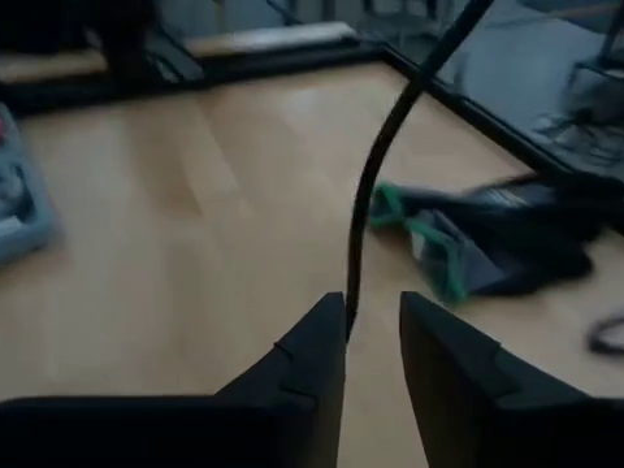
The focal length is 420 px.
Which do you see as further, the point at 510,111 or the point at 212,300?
the point at 510,111

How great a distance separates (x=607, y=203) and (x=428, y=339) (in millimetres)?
353

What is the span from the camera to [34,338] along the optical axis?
29.5 cm

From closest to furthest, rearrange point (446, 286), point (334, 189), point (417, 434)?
point (417, 434) → point (446, 286) → point (334, 189)

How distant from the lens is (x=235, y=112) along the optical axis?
0.533 m

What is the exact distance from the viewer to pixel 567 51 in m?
2.920

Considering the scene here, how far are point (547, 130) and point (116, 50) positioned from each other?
2.139 meters

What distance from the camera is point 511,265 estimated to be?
1.035 feet

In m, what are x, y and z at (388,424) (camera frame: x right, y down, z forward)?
(0.046, 0.116, 0.252)

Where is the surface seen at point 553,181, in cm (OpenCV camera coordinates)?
(21.5, -4.7, 36.3)

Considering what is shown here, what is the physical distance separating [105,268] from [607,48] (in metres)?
3.166

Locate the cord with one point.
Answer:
(367, 195)

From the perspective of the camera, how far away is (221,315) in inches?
12.20

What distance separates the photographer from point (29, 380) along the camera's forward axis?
27.3 centimetres

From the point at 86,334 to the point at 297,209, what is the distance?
7.72 inches

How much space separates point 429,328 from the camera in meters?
0.081

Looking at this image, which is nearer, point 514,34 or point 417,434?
point 417,434

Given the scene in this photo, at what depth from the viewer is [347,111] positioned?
1.770ft
